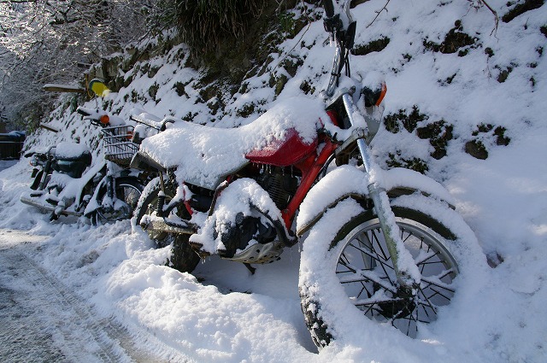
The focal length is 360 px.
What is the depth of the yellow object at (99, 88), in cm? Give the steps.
Edges: (91, 80), (106, 95)
True size: about 25.8 cm
Apparent size = sqrt((106 - 91)^2 + (95 - 80)^2) = 21 px
Distance = focal length * true size / apparent size = 360 * 25.8 / 21 = 442.3 cm
